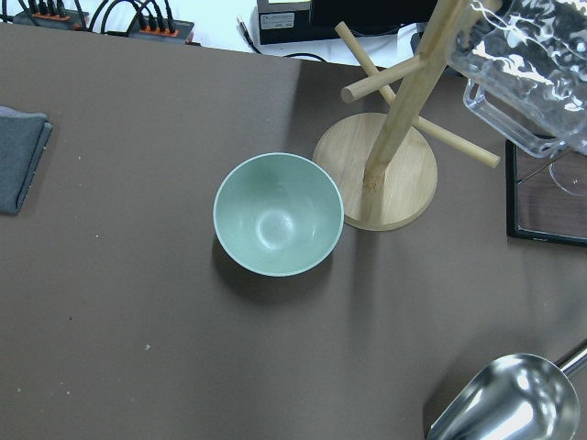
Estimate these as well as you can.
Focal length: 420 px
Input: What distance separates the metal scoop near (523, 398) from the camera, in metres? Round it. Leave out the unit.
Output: 0.43
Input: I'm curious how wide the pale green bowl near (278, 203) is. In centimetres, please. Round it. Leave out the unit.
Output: 13
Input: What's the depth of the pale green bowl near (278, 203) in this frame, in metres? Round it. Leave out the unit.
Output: 0.49
